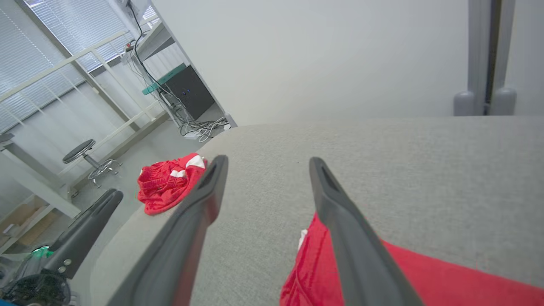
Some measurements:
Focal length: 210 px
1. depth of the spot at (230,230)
29.3 centimeters.
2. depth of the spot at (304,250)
18.6 centimeters.
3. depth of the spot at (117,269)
35.3 centimeters.
